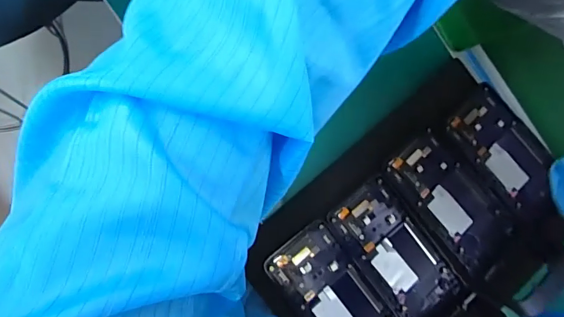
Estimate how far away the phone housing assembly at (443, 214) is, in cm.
44.0
